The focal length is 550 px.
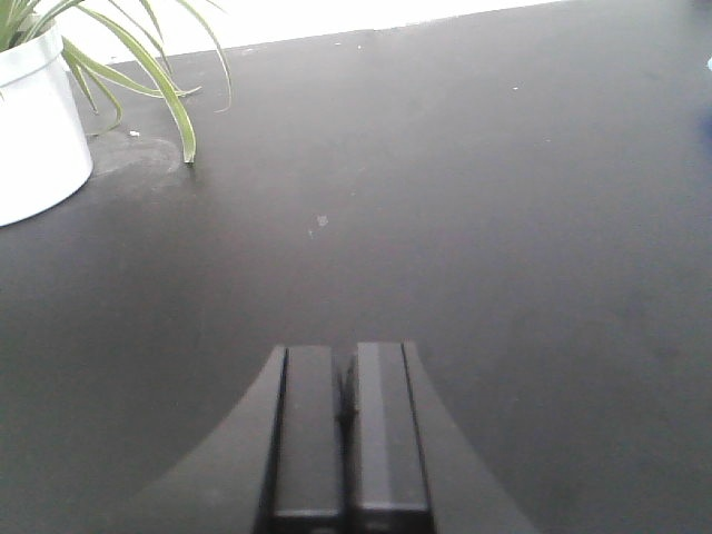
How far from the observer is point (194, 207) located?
436 millimetres

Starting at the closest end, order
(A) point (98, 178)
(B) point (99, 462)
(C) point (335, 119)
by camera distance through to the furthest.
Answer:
(B) point (99, 462)
(A) point (98, 178)
(C) point (335, 119)

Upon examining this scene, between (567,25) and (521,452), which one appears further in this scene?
(567,25)

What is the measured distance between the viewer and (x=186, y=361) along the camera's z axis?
30.2 centimetres

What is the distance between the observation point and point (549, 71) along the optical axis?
567mm

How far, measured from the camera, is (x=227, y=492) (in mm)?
72

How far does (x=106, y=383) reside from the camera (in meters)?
0.297

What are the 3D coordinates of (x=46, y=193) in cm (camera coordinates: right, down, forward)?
(-24.6, -4.2, 45.6)

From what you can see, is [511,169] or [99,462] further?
[511,169]

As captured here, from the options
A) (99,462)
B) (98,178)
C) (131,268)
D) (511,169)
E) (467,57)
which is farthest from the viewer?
(467,57)

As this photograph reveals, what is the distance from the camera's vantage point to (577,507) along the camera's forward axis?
0.702 feet

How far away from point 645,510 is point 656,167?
0.872ft

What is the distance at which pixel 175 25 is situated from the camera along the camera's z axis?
2.616 ft

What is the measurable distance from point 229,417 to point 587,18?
754mm

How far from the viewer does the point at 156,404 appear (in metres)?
0.281

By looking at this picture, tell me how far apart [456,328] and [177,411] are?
5.89 inches

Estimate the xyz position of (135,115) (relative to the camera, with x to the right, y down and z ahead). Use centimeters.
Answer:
(-23.4, -14.3, 61.7)

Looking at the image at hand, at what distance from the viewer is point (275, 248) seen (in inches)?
14.85

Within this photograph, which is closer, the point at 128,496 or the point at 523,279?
the point at 128,496

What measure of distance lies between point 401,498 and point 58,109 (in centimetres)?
47.1

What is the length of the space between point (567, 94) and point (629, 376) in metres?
0.336

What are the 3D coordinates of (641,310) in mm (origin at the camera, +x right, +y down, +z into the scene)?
(154, 35, 290)

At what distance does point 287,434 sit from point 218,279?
274 mm
